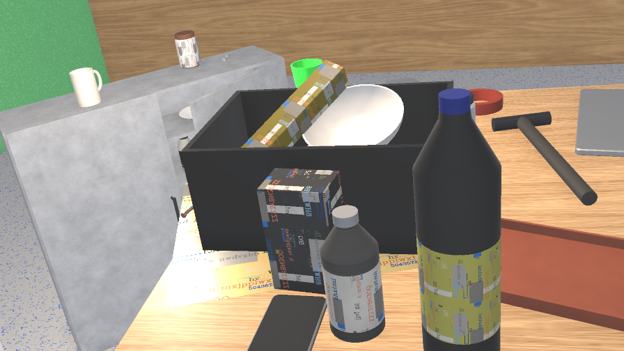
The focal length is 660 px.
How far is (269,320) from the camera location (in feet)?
2.760

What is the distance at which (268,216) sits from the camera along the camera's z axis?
85.9 centimetres

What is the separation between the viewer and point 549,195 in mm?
1053

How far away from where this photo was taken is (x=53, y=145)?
74.01 inches

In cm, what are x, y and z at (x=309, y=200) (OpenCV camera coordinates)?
(-0.3, 3.1, 82.6)

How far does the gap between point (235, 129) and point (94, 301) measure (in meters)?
1.212

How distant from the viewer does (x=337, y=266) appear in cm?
75.1

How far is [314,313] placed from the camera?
0.842m

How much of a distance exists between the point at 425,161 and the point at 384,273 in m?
0.307

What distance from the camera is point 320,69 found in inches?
40.80

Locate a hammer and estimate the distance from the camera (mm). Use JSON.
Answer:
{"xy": [547, 150], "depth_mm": 1143}

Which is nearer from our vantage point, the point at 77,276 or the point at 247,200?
the point at 247,200

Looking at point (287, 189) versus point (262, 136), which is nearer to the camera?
point (287, 189)

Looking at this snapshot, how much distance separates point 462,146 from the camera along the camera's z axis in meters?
0.629

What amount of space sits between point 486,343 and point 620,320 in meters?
0.167

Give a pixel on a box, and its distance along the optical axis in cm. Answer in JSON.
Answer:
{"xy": [301, 108], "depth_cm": 99.9}

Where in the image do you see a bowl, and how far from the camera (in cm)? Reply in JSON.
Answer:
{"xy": [359, 118], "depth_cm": 107.6}

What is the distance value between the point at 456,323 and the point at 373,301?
0.112m

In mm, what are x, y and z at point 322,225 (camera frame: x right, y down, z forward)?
(14, 64, 837)

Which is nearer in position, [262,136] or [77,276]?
[262,136]
